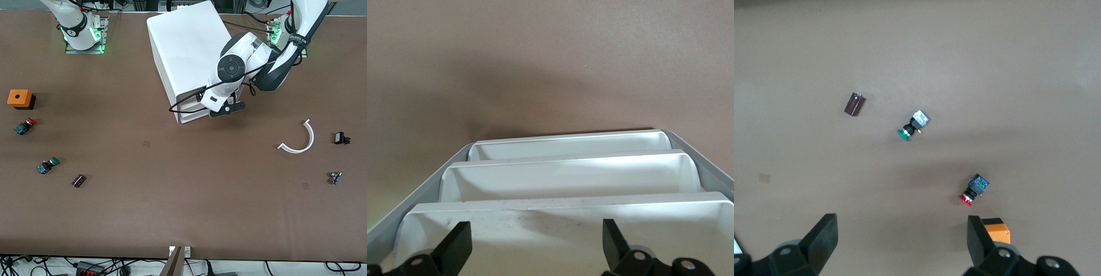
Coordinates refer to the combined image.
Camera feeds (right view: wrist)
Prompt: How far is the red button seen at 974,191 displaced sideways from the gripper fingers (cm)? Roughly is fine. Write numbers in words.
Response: fifteen centimetres right

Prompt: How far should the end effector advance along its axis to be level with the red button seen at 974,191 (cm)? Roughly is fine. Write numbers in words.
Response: thirty-seven centimetres

